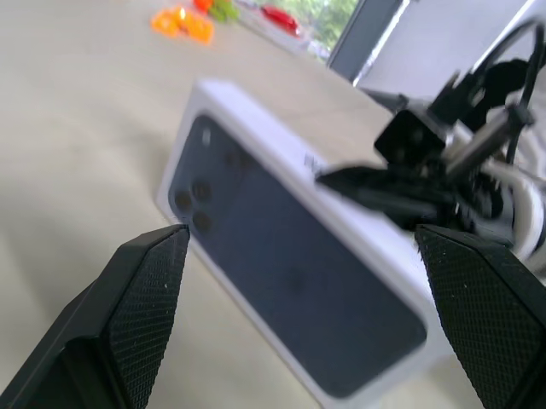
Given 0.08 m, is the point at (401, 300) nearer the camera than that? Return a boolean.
False
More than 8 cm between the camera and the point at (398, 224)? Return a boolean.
True
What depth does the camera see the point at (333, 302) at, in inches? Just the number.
6.2
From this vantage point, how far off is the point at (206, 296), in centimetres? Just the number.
19.4
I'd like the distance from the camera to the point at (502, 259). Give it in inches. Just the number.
2.8
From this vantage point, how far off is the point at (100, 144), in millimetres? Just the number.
243
